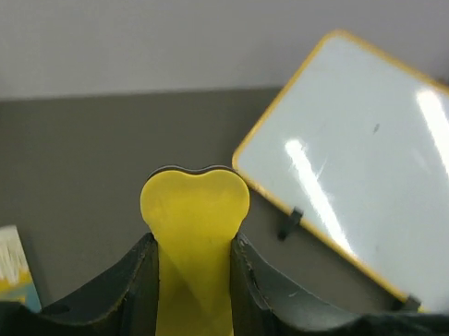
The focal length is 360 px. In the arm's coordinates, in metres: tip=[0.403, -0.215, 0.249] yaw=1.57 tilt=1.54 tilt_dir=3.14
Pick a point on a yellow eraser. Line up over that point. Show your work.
Yellow eraser: pixel (194, 208)
Going straight down, the gripper lands at: (194, 241)
Gap right in the picture ≈ -0.004 m
Gap up in the picture ≈ 0.000 m
Picture right, in the arm's axes = (cos(yaw), sin(yaw)) = (cos(1.57), sin(1.57)) = (0.001, 1.000)
Picture up, in the arm's axes = (-sin(yaw), cos(yaw)) = (-1.000, 0.001)
Move = gap right × picture right + gap up × picture up = -0.004 × (0.001, 1.000) + 0.000 × (-1.000, 0.001) = (0.000, -0.004) m
New position = tip + move = (0.403, -0.215) + (0.000, -0.004) = (0.403, -0.219) m
Length of the move = √(0.000² + (-0.004)²) = 0.004 m
Lined up to begin with (within 0.02 m)? 0.004 < 0.02, so yes
